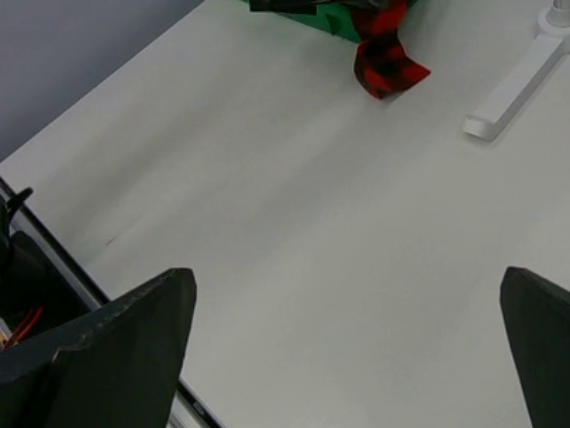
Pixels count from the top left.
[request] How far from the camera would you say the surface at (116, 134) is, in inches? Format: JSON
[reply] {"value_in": 30.0}
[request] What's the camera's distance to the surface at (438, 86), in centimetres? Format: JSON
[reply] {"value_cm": 60.6}
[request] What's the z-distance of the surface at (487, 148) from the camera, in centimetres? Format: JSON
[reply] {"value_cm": 53.1}
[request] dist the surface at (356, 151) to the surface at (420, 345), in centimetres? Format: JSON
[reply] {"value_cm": 23.2}
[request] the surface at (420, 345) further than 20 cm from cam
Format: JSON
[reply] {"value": true}
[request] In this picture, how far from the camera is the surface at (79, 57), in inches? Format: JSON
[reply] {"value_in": 33.8}
